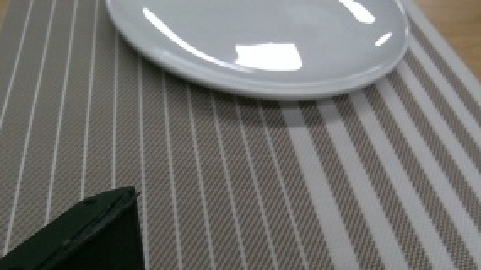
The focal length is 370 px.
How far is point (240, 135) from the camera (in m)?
0.193
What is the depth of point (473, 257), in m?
0.172
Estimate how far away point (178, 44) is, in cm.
22.1
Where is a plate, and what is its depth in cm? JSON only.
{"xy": [260, 27], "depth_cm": 25.2}
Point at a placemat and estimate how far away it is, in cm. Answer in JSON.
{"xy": [269, 247], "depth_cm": 15.9}
